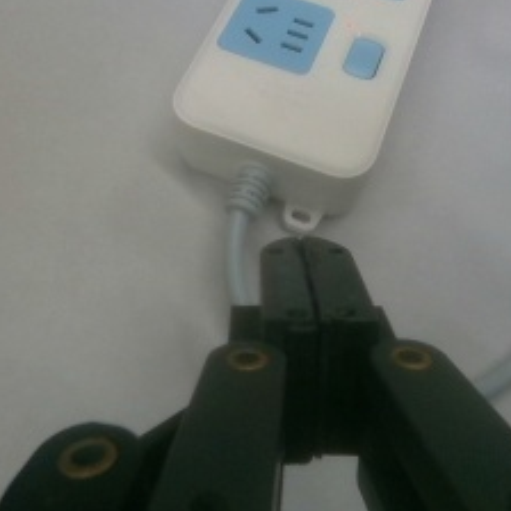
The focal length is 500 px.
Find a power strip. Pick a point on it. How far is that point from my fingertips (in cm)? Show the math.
Where the fingertips would meet: pixel (296, 272), depth ≈ 11.2 cm
Power strip: pixel (288, 87), depth ≈ 16.6 cm
Forward = object depth - fingertip depth = 16.6 - 11.2 = 5.4 cm
Right of the fingertips ≈ 0.2 cm
Down from the fingertips ≈ -5.9 cm
Straight-line distance = √(forward² + right² + down²) = √(5.4² + 0.2² + (-5.9)²) = 8.0 cm
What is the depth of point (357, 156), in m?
0.157
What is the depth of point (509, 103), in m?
0.206
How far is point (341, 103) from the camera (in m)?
0.165
